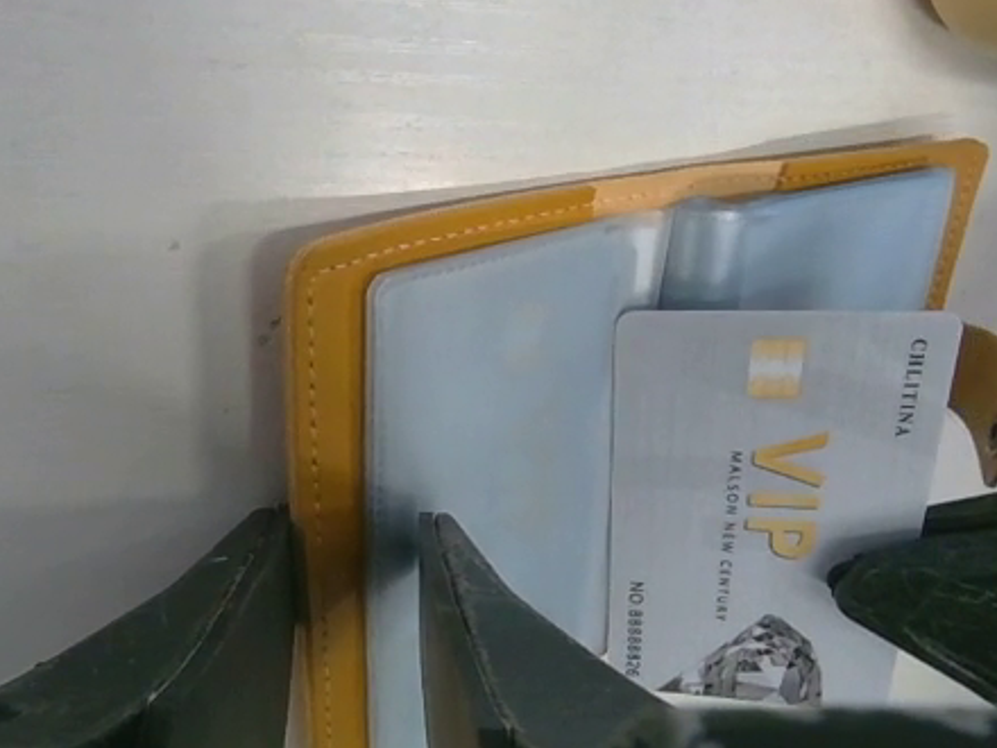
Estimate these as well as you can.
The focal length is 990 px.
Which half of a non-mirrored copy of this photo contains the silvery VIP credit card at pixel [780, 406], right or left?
right
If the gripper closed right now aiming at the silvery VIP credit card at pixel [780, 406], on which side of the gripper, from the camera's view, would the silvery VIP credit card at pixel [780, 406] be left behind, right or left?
right
